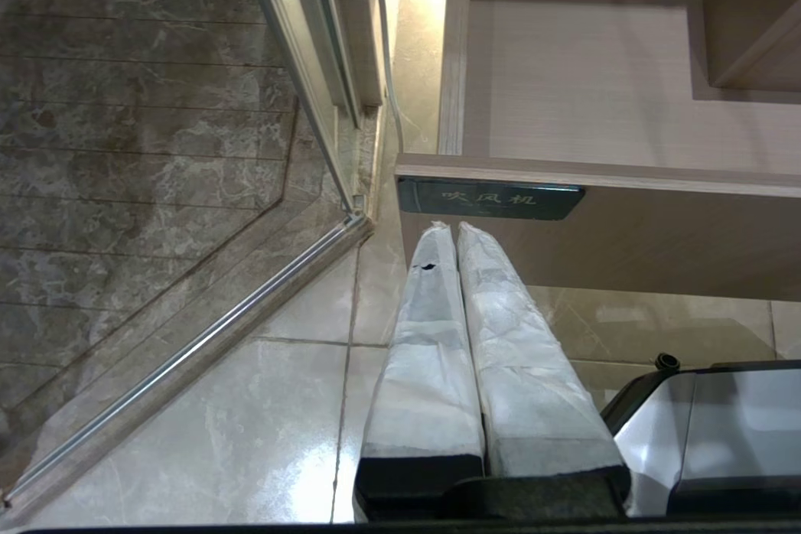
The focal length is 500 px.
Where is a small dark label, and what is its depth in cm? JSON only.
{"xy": [491, 198], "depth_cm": 26.6}
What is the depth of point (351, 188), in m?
0.613
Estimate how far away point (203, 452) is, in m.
0.571
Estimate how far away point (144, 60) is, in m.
0.694
